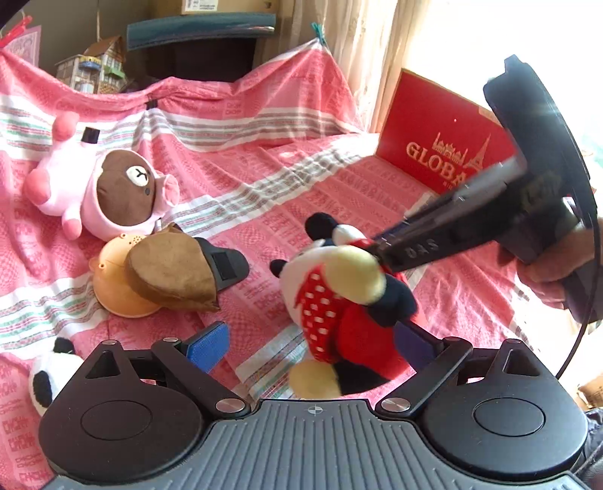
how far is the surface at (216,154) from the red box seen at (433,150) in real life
0.485 metres
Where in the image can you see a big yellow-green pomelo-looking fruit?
No big yellow-green pomelo-looking fruit in this image
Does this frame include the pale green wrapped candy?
No
